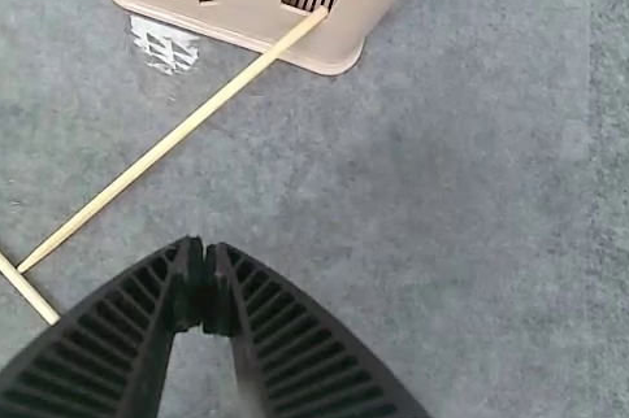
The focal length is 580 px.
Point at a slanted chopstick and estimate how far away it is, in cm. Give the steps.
Pixel: (174, 142)
Edges: (19, 271), (325, 9)
Size in the image = √((325 - 19)² + (271 - 9)²) = 403 px
True size ≈ 19.1 cm
Distance from the camera = focal length × true size / size in the image = 580 × 19.1 / 403 = 27.5 cm
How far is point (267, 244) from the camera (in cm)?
30.0
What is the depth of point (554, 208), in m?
0.32
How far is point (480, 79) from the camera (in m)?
0.33
